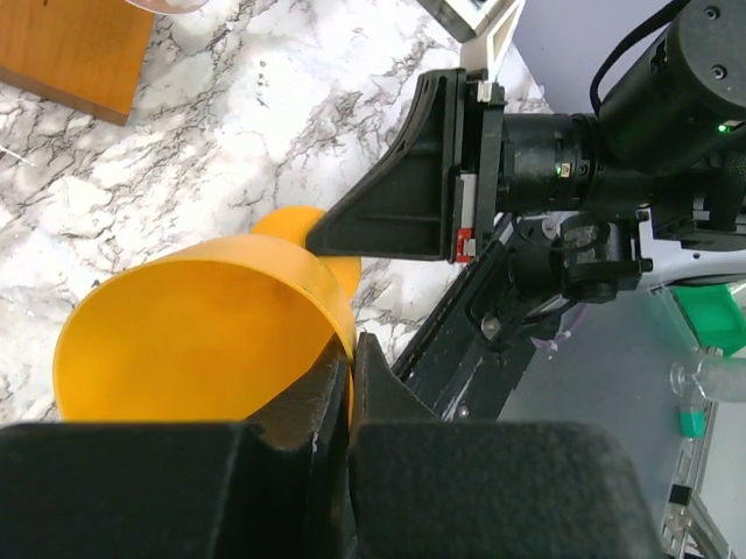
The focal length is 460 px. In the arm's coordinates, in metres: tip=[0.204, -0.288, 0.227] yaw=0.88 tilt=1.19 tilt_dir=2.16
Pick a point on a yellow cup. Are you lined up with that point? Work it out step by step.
Yellow cup: at (198, 334)
Going straight down, the gripper lands at: (304, 350)
Gap right in the image ≈ -0.037 m
Gap up in the image ≈ 0.004 m
Image right, in the arm's axes = (cos(yaw), sin(yaw)) = (cos(0.88), sin(0.88)) = (0.637, 0.771)
Image up, in the arm's axes = (-sin(yaw), cos(yaw)) = (-0.771, 0.637)
Move = gap right · image right + gap up · image up = -0.037 · (0.637, 0.771) + 0.004 · (-0.771, 0.637) = (-0.027, -0.026) m
Target = tip + move = (0.204, -0.288) + (-0.027, -0.026) = (0.177, -0.314) m
Distance to move = √((-0.027)² + (-0.026)²) = 0.037 m
Lined up (within 0.02 m)? 0.037 ≥ 0.02, so no
